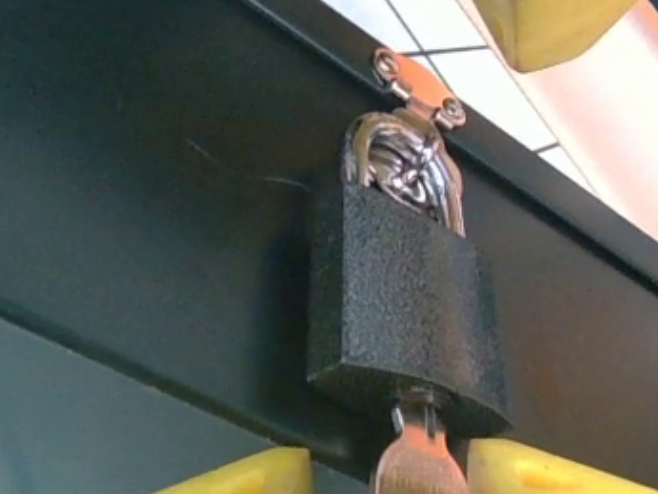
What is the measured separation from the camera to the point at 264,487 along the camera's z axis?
0.08m

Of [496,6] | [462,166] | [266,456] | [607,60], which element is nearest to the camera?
[266,456]

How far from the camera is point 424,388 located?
9.6 centimetres

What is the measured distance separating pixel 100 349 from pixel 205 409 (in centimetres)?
1.4

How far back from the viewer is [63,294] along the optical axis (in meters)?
0.09

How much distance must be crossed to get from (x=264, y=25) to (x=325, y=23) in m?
0.01

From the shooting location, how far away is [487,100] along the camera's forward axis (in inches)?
22.08

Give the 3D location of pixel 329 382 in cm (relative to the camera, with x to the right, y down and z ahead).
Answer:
(0.0, 1.6, 9.4)

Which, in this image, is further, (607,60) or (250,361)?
(607,60)

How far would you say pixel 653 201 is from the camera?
1.952 ft

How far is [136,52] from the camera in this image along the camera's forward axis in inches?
4.44

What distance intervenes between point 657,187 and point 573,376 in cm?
51.5

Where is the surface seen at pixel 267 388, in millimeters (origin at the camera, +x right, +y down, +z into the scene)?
(-7, 18, 96)

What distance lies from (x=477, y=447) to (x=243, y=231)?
43 mm

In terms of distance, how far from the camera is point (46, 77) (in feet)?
0.34

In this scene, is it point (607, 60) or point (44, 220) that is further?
point (607, 60)

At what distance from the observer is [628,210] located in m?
0.61
